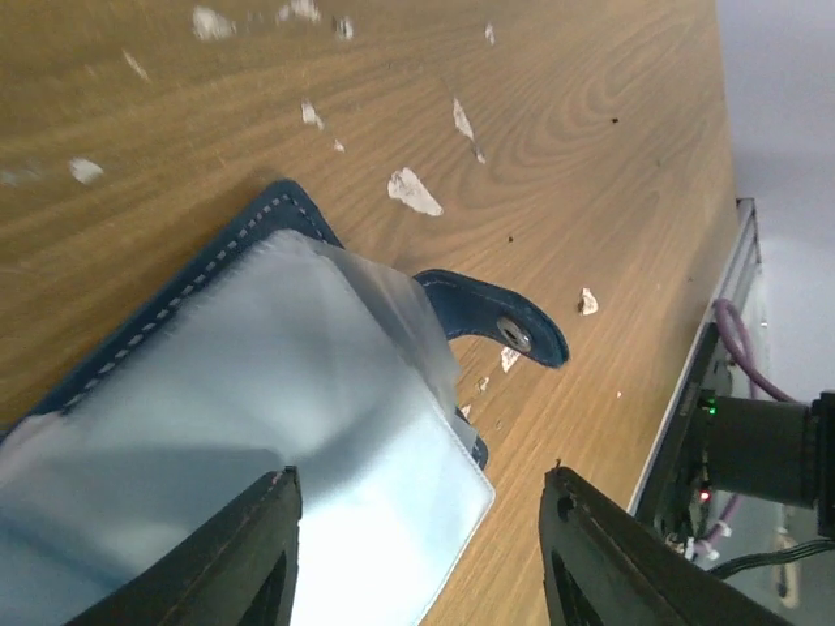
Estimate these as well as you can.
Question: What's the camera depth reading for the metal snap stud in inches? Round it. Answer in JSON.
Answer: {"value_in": 4}

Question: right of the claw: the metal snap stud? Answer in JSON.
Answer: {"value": true}

